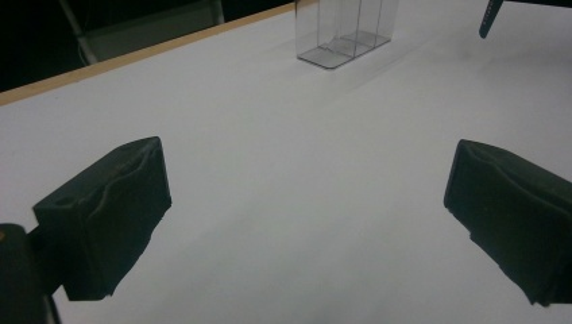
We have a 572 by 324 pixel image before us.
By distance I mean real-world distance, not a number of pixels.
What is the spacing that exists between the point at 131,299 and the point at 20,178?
6.19 inches

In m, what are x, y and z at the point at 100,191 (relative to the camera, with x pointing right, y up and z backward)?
(-0.040, -0.006, -0.063)

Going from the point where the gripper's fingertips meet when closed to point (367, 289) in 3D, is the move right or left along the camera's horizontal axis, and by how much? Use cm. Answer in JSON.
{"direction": "right", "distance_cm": 3.2}

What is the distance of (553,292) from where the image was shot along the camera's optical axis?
0.203ft

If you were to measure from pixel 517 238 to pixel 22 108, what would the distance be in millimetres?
420

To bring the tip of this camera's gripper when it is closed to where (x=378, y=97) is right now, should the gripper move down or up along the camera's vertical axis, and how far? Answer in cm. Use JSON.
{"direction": "up", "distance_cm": 6.5}

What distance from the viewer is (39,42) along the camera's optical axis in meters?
1.338

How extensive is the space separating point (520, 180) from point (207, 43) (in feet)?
1.437

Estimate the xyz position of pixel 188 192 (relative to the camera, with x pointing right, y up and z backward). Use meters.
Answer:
(-0.069, -0.021, -0.206)

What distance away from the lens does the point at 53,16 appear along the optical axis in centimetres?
128.6

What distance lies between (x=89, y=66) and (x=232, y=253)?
41.7 centimetres

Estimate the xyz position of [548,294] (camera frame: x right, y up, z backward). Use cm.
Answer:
(5.7, -2.9, -6.3)

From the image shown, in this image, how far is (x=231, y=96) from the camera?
0.307m

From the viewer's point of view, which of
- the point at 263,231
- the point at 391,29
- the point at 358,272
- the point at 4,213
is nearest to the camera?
the point at 358,272

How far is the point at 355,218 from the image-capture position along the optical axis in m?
0.182

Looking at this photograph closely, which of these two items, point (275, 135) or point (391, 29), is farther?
point (391, 29)

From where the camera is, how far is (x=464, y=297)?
142mm

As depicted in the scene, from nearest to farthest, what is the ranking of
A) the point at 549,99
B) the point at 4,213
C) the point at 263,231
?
the point at 263,231, the point at 4,213, the point at 549,99

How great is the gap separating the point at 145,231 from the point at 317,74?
293 mm

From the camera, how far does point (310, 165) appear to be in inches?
8.71

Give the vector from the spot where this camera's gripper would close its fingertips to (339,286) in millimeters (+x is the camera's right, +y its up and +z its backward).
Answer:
(18, -62, -39)

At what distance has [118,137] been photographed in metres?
0.262

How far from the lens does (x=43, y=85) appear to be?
0.389 m

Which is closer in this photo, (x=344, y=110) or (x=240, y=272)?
(x=240, y=272)

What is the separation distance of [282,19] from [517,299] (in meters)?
0.485

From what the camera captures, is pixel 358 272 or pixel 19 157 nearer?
pixel 358 272

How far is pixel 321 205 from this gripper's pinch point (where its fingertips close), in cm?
8.5
